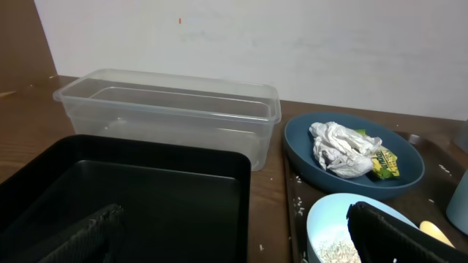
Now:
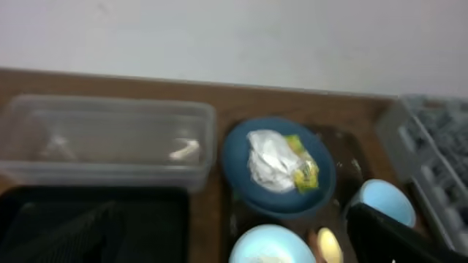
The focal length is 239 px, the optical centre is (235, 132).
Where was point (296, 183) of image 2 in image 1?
[375, 167]
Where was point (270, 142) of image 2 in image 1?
[338, 124]
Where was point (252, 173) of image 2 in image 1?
[319, 157]
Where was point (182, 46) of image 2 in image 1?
[243, 55]
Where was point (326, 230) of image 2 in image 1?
[429, 222]
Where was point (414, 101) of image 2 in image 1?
out of view
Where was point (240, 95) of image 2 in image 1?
[295, 106]
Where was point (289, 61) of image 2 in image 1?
[346, 73]
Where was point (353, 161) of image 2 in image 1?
[439, 165]
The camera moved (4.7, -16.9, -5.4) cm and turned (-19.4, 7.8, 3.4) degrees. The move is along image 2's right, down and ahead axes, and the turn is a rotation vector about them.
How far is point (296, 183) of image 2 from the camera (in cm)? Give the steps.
Same point in image 1: (375, 167)
Lens distortion: small
Corrected for the turn = (375, 167) rotated by (19.4, -7.8, -3.4) degrees = (335, 78)
Disparity in y = 78 - 183 = -105 px
Pixels from centre = 78 - 132 = -54 px
Depth = (focal length * move down - pixels from centre * move ahead) / disparity = (239 * (-16.9) - (-54) * (-5.4)) / (-105) = (-4039.1 - 291.6) / (-105) = -4330.7 / (-105) = 41.2 cm
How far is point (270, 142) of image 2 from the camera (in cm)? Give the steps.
Same point in image 1: (338, 124)
Lens distortion: small
Corrected for the turn = (338, 124) rotated by (19.4, -7.8, -3.4) degrees = (304, 36)
Disparity in y = 36 - 142 = -106 px
Pixels from centre = 36 - 132 = -96 px
Depth = (focal length * move down - pixels from centre * move ahead) / disparity = (239 * (-16.9) - (-96) * (-5.4)) / (-106) = (-4039.1 - 518.4) / (-106) = -4557.5 / (-106) = 43.0 cm
